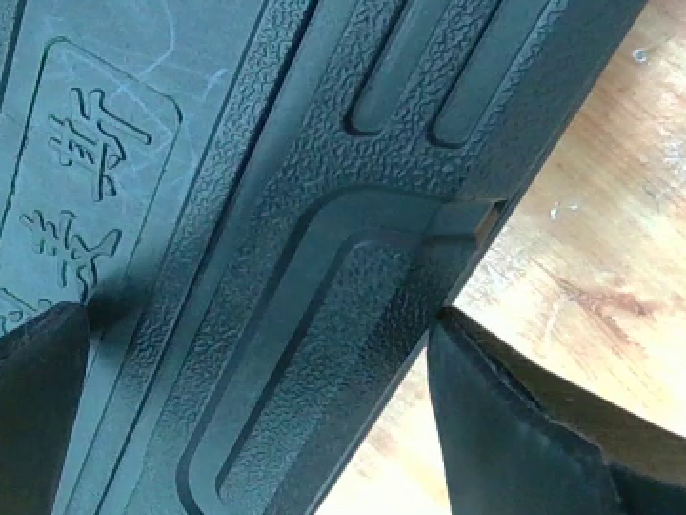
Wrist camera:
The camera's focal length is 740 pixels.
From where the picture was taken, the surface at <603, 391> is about 20 cm away.
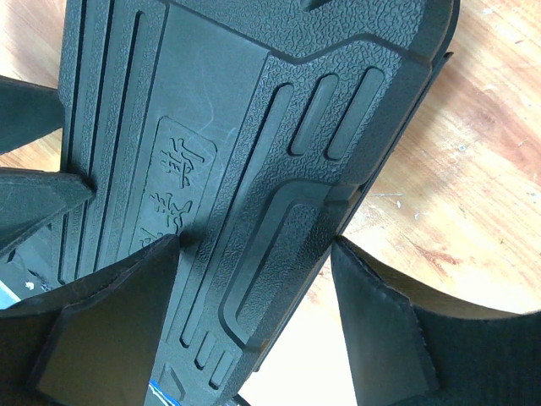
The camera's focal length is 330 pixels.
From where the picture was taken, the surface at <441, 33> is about 9 cm away.
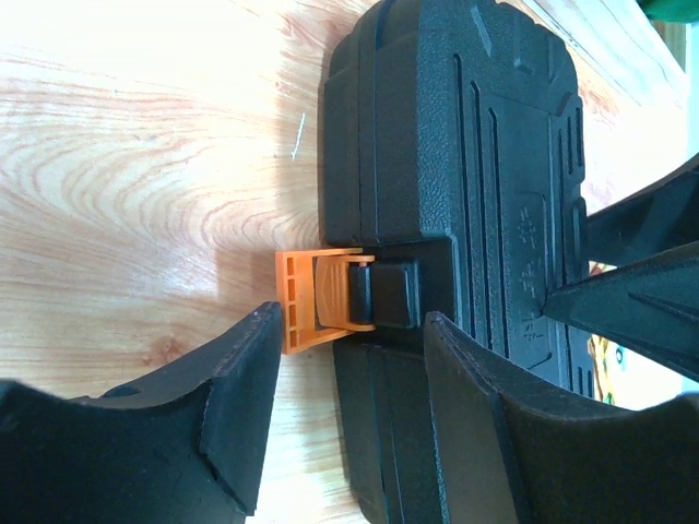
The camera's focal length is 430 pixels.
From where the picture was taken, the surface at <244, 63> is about 17 cm away.
